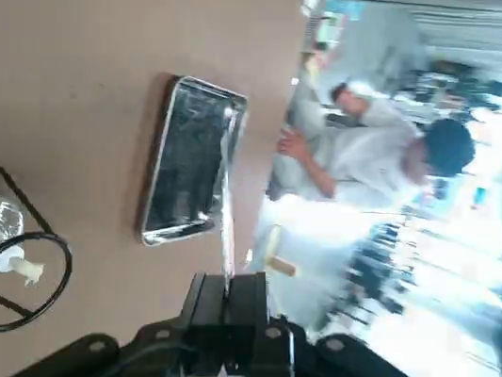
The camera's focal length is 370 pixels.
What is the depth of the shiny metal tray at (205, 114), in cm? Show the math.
Actual size ≈ 26.9 cm
Edge pixels: (171, 240), (211, 84)
Size in pixels = √((211 − 171)² + (240 − 84)²) = 161 px
Depth = focal length × actual size ÷ size in pixels = 370 × 26.9 ÷ 161 = 61.8 cm
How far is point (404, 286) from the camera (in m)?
5.697
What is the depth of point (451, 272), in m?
5.426
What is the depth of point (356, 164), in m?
1.562
